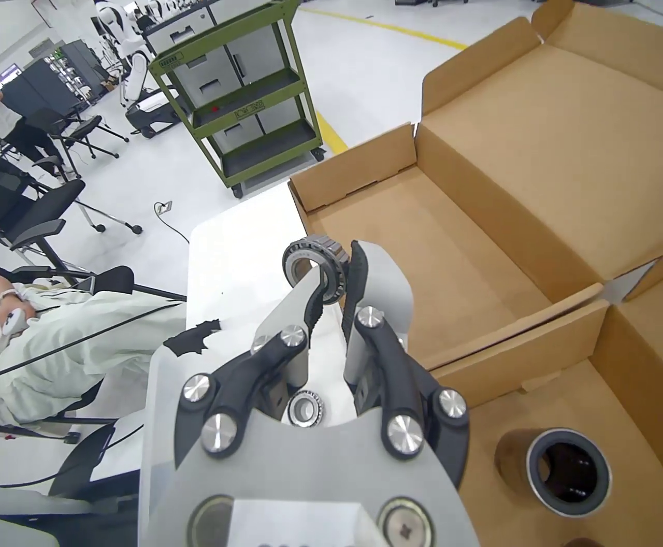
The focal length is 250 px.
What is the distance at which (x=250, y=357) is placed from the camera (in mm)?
78

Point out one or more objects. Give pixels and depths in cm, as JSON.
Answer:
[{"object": "dark cylindrical sleeve", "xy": [566, 471], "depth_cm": 14.4}, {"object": "small steel roller bearing", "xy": [334, 279], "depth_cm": 12.8}]

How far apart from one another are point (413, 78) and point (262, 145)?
1349mm

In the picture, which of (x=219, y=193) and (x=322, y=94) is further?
(x=322, y=94)

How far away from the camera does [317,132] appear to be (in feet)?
4.671

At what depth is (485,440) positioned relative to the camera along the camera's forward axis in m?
0.202

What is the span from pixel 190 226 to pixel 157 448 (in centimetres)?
158.4

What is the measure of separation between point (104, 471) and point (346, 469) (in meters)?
0.786

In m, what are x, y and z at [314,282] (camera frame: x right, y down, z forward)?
(-0.004, 0.009, 0.113)

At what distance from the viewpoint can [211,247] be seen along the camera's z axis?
461 mm

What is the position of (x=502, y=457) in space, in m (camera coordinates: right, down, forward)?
(0.142, 0.151, 0.179)

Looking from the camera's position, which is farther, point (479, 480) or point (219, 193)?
point (219, 193)

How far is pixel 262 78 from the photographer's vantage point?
1413mm

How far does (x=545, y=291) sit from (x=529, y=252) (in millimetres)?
43

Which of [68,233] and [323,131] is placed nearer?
[323,131]

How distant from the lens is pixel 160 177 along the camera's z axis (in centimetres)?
211.9

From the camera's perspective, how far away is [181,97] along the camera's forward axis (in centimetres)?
128.9

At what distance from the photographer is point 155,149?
2530 millimetres
